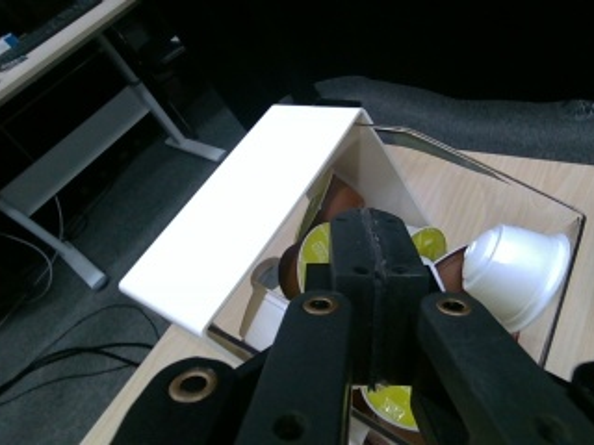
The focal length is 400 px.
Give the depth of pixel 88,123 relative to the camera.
1.90 m.
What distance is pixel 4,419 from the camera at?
1.43 m.
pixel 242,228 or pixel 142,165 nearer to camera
Pixel 242,228.
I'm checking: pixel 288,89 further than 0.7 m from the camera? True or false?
True.
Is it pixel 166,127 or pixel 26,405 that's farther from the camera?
Pixel 166,127.
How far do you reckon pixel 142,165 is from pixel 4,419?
1.26 m.
